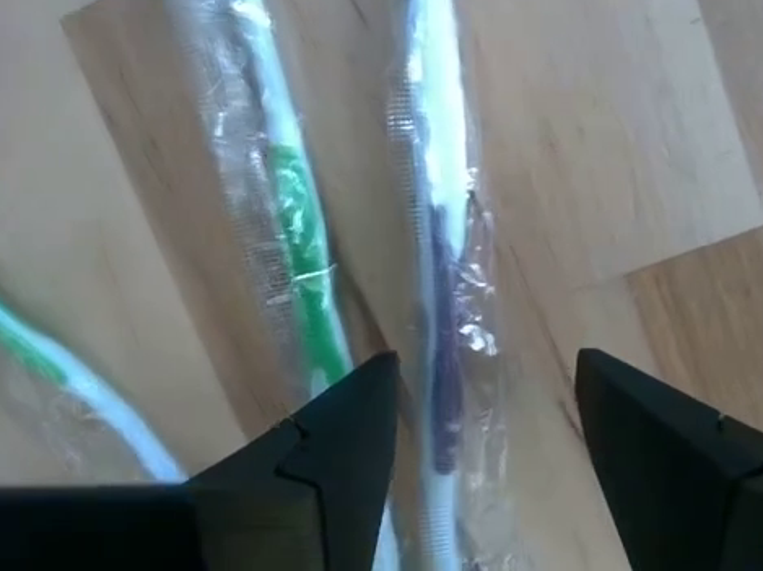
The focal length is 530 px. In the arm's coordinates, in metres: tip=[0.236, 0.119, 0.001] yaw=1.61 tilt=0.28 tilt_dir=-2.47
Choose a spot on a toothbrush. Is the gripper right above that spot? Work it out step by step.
Toothbrush: at (51, 361)
Where the gripper would land: (501, 352)
Offset right in the picture ≈ -0.110 m
Offset up in the picture ≈ -0.005 m
Picture right, in the arm's axes = (cos(yaw), sin(yaw)) = (cos(1.61), sin(1.61)) = (-0.039, 0.999)
Picture up, in the arm's axes = (-sin(yaw), cos(yaw)) = (-0.999, -0.039)
Move = offset right * picture right + offset up * picture up = -0.110 * (-0.039, 0.999) + (-0.005) * (-0.999, -0.039) = (0.009, -0.110) m
Goal = tip + move = (0.236, 0.119) + (0.009, -0.110) = (0.245, 0.009) m
Distance to move = sqrt(0.009^2 + (-0.110)^2) = 0.110 m
Lined up (within 0.02 m)? 0.110 >= 0.02, so no
